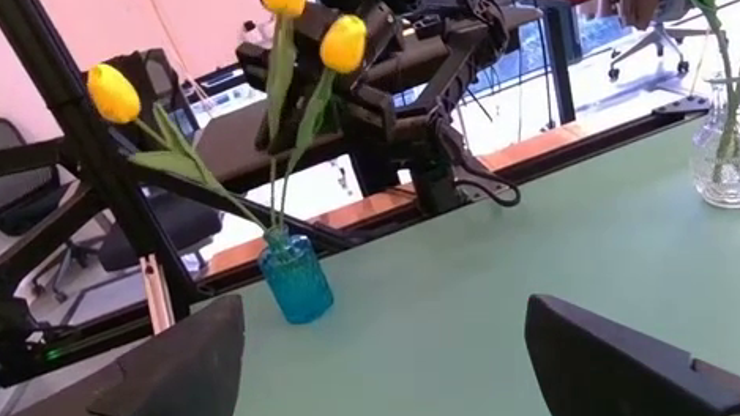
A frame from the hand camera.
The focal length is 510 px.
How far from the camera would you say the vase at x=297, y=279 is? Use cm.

Around 55.6 centimeters.

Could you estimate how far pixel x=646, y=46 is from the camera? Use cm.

It's roughly 338.7 centimeters from the lens.

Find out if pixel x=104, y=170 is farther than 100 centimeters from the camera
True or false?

false

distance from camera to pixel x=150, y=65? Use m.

2.137 meters from the camera.

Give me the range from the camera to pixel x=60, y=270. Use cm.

Somewhere near 322.9 centimeters.

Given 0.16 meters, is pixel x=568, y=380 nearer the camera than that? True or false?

true

